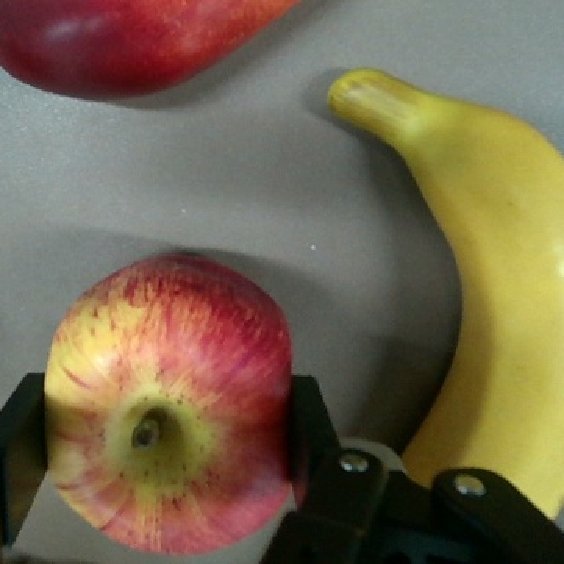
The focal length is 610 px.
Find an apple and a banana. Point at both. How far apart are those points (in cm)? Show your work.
Apple: pixel (167, 400), depth ≈ 13.8 cm
Banana: pixel (522, 283), depth ≈ 15.9 cm
Gap in the image plane ≈ 9.5 cm
Depth gap = 15.9 - 13.8 = 2.1 cm
Distance = sqrt(gap in the image plane^2 + depth gap^2) = sqrt(9.5^2 + 2.1^2) = 9.7 cm
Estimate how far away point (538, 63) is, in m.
0.187
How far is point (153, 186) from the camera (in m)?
0.198
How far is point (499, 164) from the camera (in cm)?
16.1
